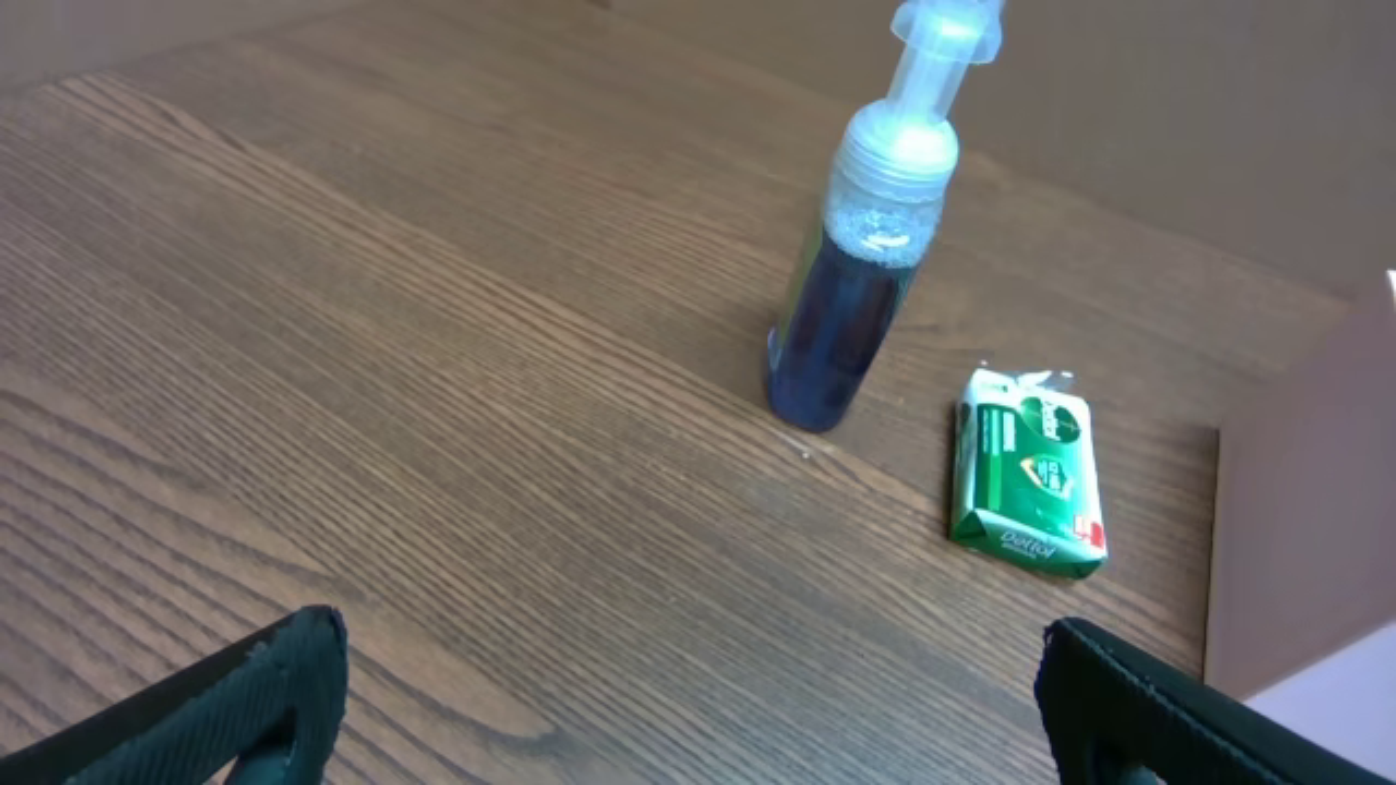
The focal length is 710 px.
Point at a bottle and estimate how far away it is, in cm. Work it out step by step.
Location: (899, 151)
Edge pixels: (828, 187), (934, 226)
Size in pixels = √((934 - 828)² + (226 - 187)²) = 113 px
Physical size ≈ 4.1 cm
Depth = focal length × physical size / size in pixels = 710 × 4.1 / 113 = 25.8 cm
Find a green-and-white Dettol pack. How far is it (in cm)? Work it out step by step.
Location: (1026, 515)
Edge pixels: (956, 469), (1095, 476)
Size in pixels = √((1095 - 956)² + (476 - 469)²) = 139 px
Physical size ≈ 5.7 cm
Depth = focal length × physical size / size in pixels = 710 × 5.7 / 139 = 29.1 cm
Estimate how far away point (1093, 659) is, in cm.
8.3
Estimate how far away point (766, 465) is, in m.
0.298
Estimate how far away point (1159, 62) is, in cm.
48.5
